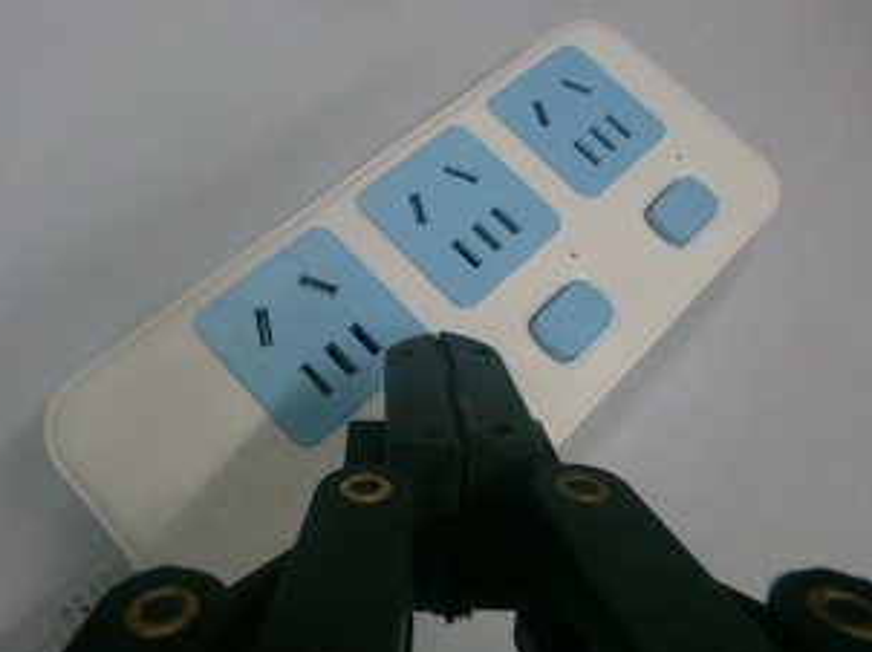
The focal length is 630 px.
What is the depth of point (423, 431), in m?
0.08
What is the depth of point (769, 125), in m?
0.20
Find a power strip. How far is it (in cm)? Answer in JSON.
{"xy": [532, 232], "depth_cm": 13.8}
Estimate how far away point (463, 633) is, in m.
0.14
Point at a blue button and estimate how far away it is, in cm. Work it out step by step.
Pixel: (570, 321)
Endpoints: (550, 300), (591, 341)
Apparent size = √((591 - 550)² + (341 - 300)²) = 58 px
Physical size ≈ 1.2 cm
Distance from the camera = focal length × physical size / apparent size = 630 × 1.2 / 58 = 13.0 cm
